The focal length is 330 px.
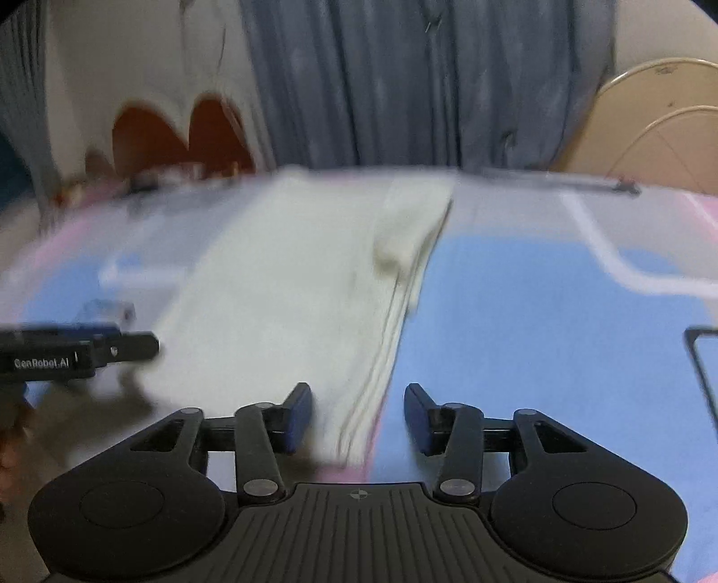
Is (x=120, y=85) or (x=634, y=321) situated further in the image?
(x=120, y=85)

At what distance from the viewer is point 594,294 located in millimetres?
185

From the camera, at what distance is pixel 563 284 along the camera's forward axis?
197mm

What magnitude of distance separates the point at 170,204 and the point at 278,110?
917 mm

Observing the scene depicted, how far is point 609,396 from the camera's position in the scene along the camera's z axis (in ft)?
0.44

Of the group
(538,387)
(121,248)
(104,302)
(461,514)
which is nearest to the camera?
(461,514)

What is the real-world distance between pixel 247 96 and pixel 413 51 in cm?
71.1

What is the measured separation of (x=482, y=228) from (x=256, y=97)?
133.0 cm

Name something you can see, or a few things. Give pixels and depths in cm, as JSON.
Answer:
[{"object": "sheet", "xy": [539, 314], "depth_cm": 18.4}, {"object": "garment", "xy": [305, 278], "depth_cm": 21.6}]

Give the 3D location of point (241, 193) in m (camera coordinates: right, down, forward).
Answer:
(-0.156, -0.157, 0.409)

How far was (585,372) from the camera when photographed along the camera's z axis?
147 mm

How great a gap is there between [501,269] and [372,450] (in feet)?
0.51

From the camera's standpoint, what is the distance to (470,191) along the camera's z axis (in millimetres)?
308

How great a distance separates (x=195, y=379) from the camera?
0.556 feet

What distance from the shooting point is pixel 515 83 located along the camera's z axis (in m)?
0.81

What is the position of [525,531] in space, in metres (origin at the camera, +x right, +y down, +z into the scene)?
(0.028, 0.037, 0.041)

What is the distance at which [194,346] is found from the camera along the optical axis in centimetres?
18.8

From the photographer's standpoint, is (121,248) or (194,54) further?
(194,54)
